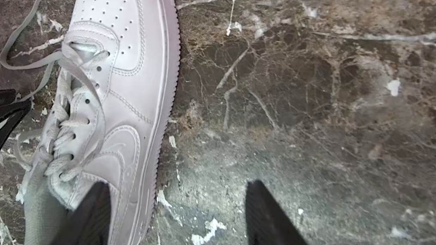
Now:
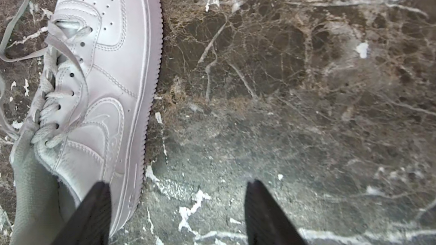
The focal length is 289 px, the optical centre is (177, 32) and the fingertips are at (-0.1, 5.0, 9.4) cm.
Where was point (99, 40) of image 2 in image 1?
[116, 64]
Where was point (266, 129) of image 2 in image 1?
[287, 162]
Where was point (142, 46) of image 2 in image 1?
[160, 71]
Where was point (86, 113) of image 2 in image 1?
[102, 143]
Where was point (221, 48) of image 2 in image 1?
[242, 75]
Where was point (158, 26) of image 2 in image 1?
[176, 48]
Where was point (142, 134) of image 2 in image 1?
[155, 158]
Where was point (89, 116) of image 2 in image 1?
[105, 146]
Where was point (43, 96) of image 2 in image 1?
[57, 124]
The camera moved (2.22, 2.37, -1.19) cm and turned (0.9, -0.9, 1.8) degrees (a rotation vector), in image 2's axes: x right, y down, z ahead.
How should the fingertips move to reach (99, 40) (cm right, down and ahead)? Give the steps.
In image 1: (116, 64)
Lens distortion: small
Without the rotation = (116, 64) rotated by (-0.9, 0.9, -1.8) degrees = (122, 70)
Disparity in y = 70 - 40 = 30 px
Pixels from centre = 70 - 32 = 38 px
Depth = (focal length · move down - pixels from centre · move ahead) / disparity = (289 · 2.37 - 38 · (-1.19)) / 30 = (684.93 - (-45.22)) / 30 = 730.15 / 30 = 24.3 cm
Right of the camera = (x - centre x) · depth / focal length = (99 - 177) · 24.3 / 289 = -6.6 cm
Down from the camera = (y - centre y) · depth / focal length = (40 - 32) · 24.3 / 289 = 0.7 cm
From the fingertips = (right, down, depth) - fingertips = (-6.6, 0.7, 24.3) - (-0.1, 5.0, 9.4) = (-6.5, -4.3, 14.9) cm
Is that point where the fingertips would close? no
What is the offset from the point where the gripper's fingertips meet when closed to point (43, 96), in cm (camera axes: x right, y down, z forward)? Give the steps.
In image 1: (57, 124)
Lens distortion: small
Without the rotation = (57, 124) rotated by (-0.9, 0.9, -1.8) degrees = (65, 132)
Disparity in y = 132 - 96 = 36 px
Pixels from centre = 132 - 32 = 100 px
Depth = (focal length · move down - pixels from centre · move ahead) / disparity = (289 · 2.37 - 100 · (-1.19)) / 36 = (684.93 - (-119)) / 36 = 803.93 / 36 = 22.3 cm
Right of the camera ≈ -10.3 cm
Down from the camera ≈ 4.6 cm
From the fingertips = (right, down, depth) - fingertips = (-10.3, 4.6, 22.3) - (-0.1, 5.0, 9.4) = (-10.2, -0.4, 12.9) cm
Is that point where the fingertips would close? no
